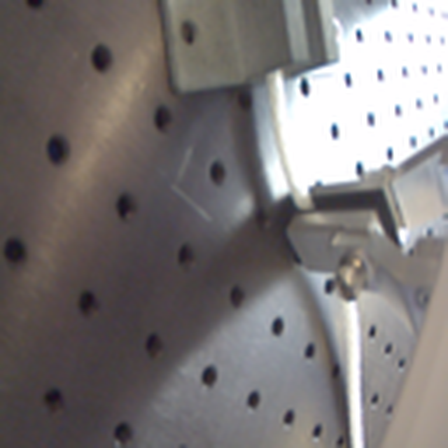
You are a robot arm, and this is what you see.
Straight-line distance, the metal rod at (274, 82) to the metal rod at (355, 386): 5 inches.
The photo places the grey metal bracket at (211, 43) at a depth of 5 inches.
